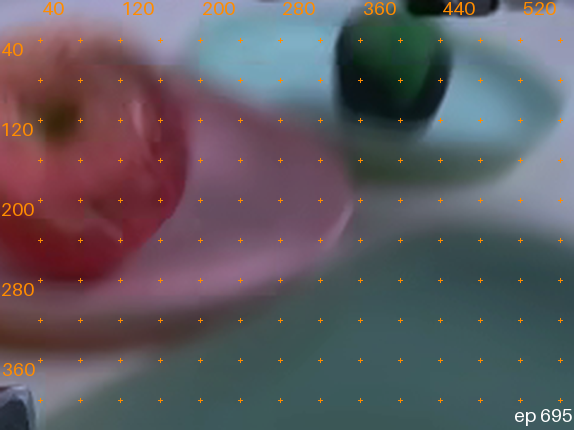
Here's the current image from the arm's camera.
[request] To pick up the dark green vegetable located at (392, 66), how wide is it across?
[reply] Approximately 0.054 metres
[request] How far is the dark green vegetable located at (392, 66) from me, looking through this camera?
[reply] Approximately 0.434 metres
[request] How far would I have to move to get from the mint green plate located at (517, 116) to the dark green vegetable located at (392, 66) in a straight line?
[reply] Approximately 0.093 metres
